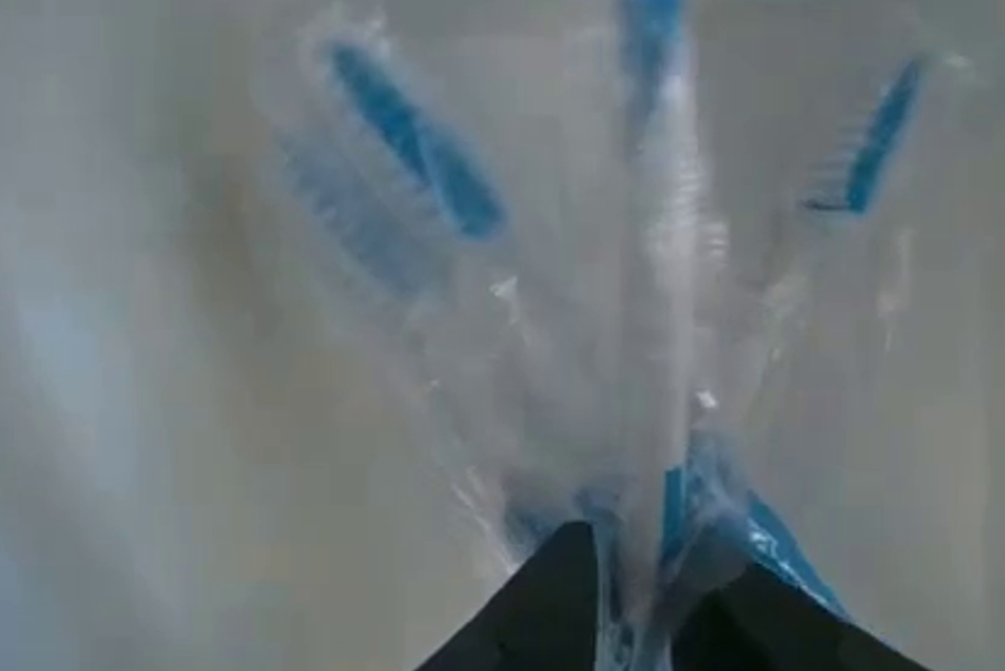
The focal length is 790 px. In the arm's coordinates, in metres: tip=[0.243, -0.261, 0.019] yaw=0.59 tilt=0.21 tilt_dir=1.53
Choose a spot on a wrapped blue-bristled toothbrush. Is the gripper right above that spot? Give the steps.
Wrapped blue-bristled toothbrush: at (642, 486)
Going straight down, the gripper lands at: (641, 543)
Error right in the picture ~ 0.002 m
Error up in the picture ~ 0.006 m
Picture right, in the arm's axes = (cos(yaw), sin(yaw)) = (cos(0.59), sin(0.59)) = (0.831, 0.556)
Picture up, in the arm's axes = (-sin(yaw), cos(yaw)) = (-0.556, 0.831)
Move = error right * picture right + error up * picture up = 0.002 * (0.831, 0.556) + 0.006 * (-0.556, 0.831) = (-0.002, 0.006) m
Goal = tip + move = (0.243, -0.261) + (-0.002, 0.006) = (0.241, -0.255) m
Distance to move = sqrt((-0.002)**2 + 0.006**2) = 0.006 m
Lined up (within 0.02 m)? 0.006 < 0.02, so yes
